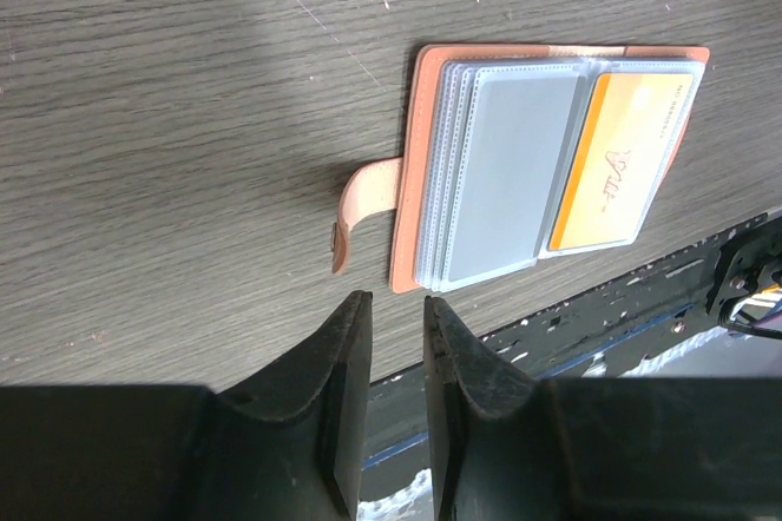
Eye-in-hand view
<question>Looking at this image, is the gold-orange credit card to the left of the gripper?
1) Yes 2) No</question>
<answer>2</answer>
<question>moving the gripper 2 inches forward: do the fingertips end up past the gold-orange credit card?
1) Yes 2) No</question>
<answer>2</answer>
